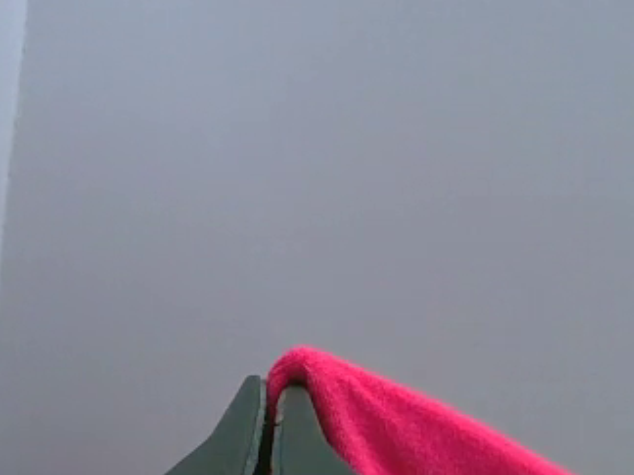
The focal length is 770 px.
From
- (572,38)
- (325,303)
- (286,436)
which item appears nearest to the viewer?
(286,436)

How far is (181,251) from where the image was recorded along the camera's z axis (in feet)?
2.560

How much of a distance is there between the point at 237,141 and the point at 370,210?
0.484ft

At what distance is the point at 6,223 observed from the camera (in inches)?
30.48

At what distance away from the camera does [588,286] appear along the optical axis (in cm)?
75.0

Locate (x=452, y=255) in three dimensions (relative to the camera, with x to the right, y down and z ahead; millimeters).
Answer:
(137, 19, 779)

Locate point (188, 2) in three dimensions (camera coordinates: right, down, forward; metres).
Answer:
(-0.120, -0.218, 0.731)

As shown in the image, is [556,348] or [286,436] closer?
[286,436]

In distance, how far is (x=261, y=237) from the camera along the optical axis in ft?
2.554

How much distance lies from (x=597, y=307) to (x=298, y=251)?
0.301 m

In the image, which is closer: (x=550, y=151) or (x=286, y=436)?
(x=286, y=436)

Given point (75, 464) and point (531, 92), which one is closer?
point (531, 92)

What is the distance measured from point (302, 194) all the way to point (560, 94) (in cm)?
26.3

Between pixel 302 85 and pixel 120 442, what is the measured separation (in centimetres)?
43.0

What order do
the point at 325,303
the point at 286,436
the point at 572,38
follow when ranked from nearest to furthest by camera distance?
the point at 286,436, the point at 572,38, the point at 325,303

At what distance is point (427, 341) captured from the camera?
31.34 inches

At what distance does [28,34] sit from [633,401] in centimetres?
69.1

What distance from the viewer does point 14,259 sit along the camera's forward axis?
780 millimetres

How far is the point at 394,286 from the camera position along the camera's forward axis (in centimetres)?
78.6

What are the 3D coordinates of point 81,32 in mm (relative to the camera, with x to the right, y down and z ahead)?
(-223, -193, 737)

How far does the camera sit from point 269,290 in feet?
2.590

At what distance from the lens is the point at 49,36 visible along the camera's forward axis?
73.8 centimetres

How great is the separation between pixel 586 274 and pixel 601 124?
0.472 ft
